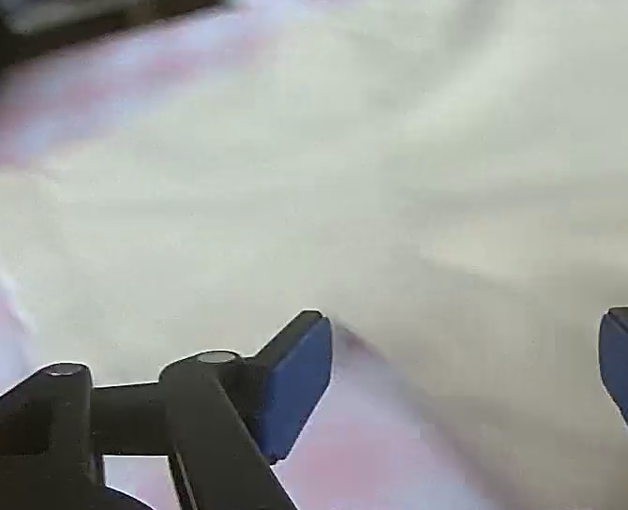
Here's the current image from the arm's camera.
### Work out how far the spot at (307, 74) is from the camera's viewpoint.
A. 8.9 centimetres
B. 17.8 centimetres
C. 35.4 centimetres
C

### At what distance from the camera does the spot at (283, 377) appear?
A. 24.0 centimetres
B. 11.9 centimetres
B

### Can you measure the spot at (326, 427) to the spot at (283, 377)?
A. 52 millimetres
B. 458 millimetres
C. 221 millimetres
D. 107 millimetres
D

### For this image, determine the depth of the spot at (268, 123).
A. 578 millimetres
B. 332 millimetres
B

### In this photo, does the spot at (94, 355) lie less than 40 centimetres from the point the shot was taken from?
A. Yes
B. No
A

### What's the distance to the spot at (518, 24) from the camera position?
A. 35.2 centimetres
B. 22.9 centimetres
A

